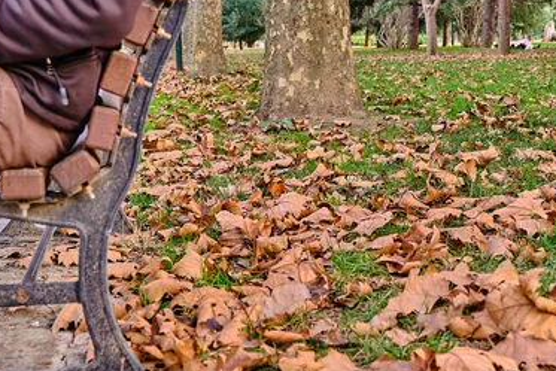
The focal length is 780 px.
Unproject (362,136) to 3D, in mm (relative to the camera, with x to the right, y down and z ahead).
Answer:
(632, -366, 5742)

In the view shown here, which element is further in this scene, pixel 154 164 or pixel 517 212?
pixel 154 164

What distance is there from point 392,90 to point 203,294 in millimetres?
7134

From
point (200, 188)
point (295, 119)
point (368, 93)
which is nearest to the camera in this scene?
point (200, 188)

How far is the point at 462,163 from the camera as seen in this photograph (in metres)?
4.14

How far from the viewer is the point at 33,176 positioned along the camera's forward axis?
1893mm

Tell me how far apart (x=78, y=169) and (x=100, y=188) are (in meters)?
0.11

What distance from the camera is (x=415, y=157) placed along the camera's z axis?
4688 millimetres

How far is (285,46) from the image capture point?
21.1 feet

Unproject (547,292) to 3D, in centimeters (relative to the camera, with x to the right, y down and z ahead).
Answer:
(83, 33, 234)

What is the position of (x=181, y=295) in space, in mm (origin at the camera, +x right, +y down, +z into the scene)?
(-330, 377, 2699)

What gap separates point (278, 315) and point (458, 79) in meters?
8.84

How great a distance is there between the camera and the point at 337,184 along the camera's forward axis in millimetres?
4179

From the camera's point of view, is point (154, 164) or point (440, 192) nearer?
point (440, 192)

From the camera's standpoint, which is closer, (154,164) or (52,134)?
(52,134)

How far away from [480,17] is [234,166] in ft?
120

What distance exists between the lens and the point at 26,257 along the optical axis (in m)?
3.37

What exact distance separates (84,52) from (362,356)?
1090 mm

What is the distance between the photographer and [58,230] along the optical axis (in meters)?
3.67

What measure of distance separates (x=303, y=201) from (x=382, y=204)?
0.38 m

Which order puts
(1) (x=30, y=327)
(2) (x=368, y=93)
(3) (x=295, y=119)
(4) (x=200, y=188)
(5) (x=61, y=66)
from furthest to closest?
1. (2) (x=368, y=93)
2. (3) (x=295, y=119)
3. (4) (x=200, y=188)
4. (1) (x=30, y=327)
5. (5) (x=61, y=66)

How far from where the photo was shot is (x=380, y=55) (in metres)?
20.9

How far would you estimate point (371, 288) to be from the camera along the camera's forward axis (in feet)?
8.69
